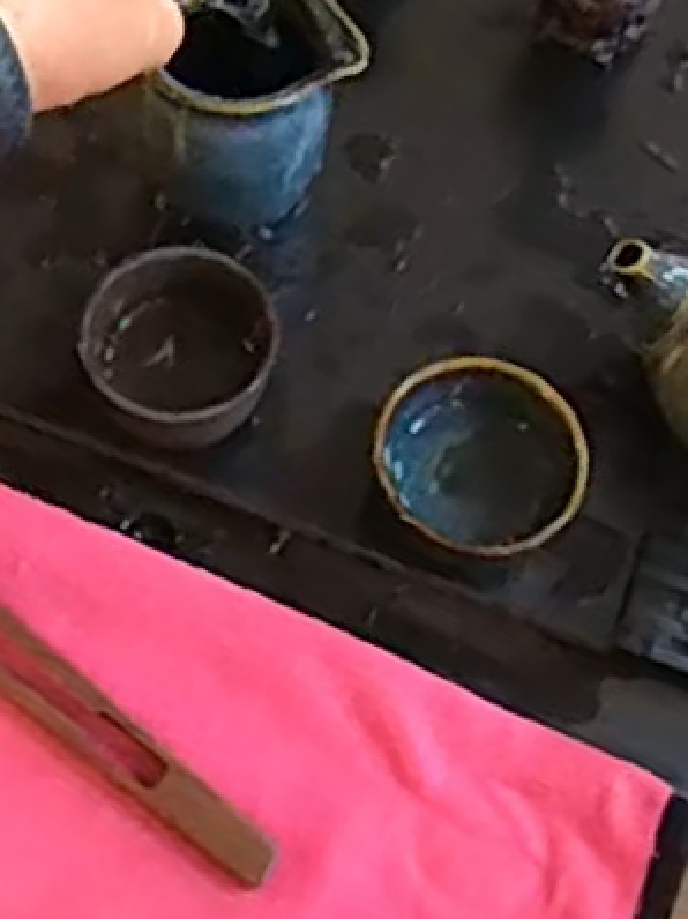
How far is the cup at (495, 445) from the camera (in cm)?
43.2
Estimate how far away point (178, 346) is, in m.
0.43
